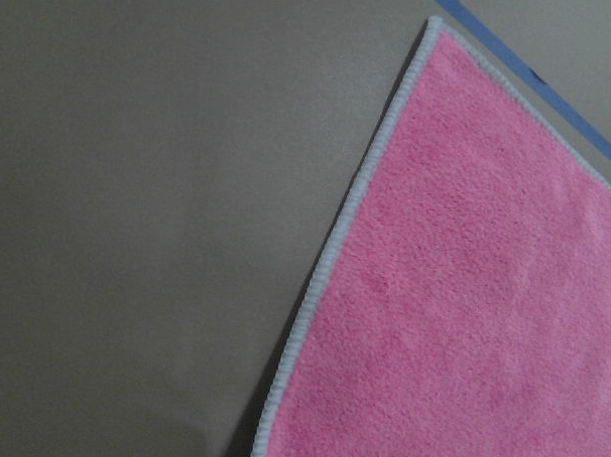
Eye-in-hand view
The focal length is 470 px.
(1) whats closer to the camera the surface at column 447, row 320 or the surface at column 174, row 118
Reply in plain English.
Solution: Should be the surface at column 174, row 118.
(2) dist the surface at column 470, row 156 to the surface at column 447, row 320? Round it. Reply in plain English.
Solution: Roughly 8 cm.
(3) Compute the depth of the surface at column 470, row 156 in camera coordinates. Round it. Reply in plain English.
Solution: I'd estimate 22 cm.
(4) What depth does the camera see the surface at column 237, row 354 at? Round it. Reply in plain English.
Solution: Roughly 16 cm from the viewpoint.
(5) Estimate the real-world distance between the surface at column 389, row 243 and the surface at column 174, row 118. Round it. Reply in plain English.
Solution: Around 10 cm.
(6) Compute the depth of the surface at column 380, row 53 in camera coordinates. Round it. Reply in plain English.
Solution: 21 cm.
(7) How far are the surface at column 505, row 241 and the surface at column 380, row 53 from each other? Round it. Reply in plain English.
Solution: Around 11 cm, point to point.
